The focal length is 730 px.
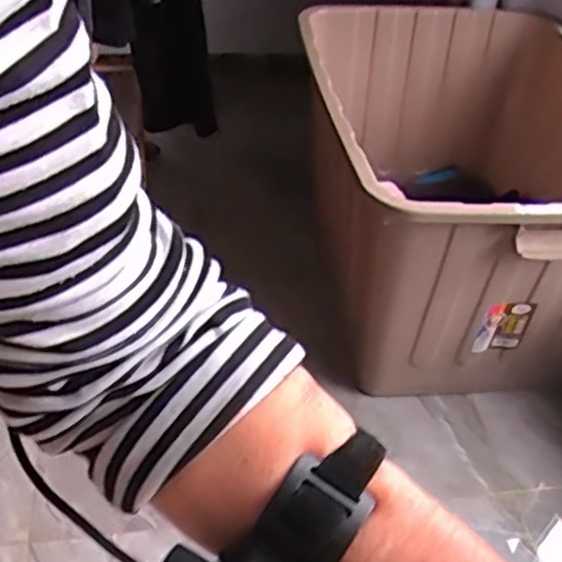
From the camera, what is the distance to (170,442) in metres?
0.287

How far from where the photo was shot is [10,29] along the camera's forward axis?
0.208 metres

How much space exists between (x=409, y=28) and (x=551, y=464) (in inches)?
34.62

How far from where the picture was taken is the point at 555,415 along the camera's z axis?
1.271 metres

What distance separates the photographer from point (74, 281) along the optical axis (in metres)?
0.252

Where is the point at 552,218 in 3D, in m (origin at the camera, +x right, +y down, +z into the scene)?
(0.369, -0.084, 0.988)

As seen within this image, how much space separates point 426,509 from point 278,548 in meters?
0.061

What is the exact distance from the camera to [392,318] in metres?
1.248

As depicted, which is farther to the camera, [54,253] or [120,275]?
[120,275]

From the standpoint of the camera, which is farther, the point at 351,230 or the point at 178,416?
the point at 351,230

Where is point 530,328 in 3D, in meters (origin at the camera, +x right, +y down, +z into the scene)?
(0.412, 0.080, 1.187)

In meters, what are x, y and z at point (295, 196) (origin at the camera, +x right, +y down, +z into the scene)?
(0.035, -0.199, 1.765)

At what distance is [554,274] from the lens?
1.057m

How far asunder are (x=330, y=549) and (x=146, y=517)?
895mm

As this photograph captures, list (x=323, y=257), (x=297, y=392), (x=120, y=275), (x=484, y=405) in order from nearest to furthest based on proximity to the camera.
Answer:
(x=120, y=275), (x=297, y=392), (x=484, y=405), (x=323, y=257)

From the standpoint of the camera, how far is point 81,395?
284mm

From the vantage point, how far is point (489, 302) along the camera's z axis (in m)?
1.125

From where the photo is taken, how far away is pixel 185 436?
0.942ft

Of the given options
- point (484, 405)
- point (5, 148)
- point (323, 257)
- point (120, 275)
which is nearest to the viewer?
point (5, 148)

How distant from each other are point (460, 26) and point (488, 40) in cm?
7.2

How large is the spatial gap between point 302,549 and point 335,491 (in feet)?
0.083

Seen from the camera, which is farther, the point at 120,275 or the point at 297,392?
the point at 297,392

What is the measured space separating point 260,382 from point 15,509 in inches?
38.42
